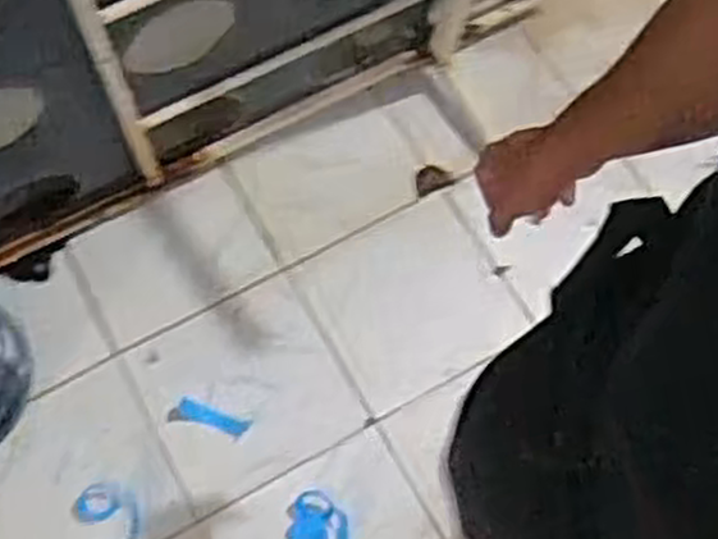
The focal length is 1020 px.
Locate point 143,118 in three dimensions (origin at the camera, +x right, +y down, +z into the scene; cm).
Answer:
(-30.6, -21.5, 145.5)

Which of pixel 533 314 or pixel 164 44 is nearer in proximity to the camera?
pixel 164 44

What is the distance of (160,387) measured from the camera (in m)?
1.548

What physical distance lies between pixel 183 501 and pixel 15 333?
1.212ft

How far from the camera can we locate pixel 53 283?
1.618 metres

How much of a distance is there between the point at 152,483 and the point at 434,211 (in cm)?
62.1

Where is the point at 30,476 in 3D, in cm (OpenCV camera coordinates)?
(-47.2, 29.8, 147.7)

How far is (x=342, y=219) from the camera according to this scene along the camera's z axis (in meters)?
1.674

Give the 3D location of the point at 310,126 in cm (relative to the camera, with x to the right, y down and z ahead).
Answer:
(-8.2, -24.1, 171.4)

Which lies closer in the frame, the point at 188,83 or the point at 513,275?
the point at 188,83

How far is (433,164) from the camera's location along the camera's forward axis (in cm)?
172.3

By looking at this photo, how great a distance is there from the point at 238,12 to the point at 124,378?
578 mm

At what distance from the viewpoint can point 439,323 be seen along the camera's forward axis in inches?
63.24

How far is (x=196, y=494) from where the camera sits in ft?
4.859

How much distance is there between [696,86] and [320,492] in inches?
39.65

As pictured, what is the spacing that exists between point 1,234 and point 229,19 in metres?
0.501

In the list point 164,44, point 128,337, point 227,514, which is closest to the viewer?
point 164,44

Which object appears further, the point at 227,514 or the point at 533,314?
the point at 533,314

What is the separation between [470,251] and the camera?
1.662 metres

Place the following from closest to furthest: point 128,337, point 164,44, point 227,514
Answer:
point 164,44 < point 227,514 < point 128,337

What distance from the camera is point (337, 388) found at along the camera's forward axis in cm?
154.8

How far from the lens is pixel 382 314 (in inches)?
63.51

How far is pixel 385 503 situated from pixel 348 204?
0.498m
